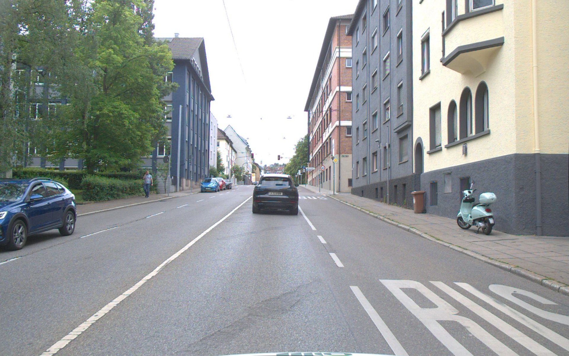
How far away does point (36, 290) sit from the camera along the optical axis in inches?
262

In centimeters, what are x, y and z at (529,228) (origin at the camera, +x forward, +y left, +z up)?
(1290, -647, -138)

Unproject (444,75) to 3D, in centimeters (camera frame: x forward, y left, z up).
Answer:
(1879, -612, 372)

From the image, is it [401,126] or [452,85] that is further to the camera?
[401,126]

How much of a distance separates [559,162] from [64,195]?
13413 millimetres

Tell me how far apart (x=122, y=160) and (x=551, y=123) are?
2635cm

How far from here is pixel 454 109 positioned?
60.2 feet

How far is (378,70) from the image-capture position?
31.5 meters

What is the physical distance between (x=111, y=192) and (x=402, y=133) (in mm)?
17858

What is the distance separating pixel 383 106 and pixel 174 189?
85.7 feet

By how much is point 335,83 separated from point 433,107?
3562cm

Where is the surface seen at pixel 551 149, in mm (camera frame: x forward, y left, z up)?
(13116, -7191, 680)

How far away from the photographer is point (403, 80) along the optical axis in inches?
959

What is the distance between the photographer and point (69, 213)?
12954 mm

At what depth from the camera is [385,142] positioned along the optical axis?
96.0ft

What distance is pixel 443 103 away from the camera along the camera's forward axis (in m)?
19.0

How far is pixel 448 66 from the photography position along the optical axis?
52.3 ft

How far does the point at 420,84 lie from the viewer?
22.1 metres

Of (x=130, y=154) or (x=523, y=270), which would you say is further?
(x=130, y=154)

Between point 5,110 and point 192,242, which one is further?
point 5,110

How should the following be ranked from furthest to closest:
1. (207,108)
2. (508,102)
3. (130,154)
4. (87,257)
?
(207,108), (130,154), (508,102), (87,257)

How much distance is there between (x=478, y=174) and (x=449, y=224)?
1.80m

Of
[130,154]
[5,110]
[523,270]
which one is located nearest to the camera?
[523,270]
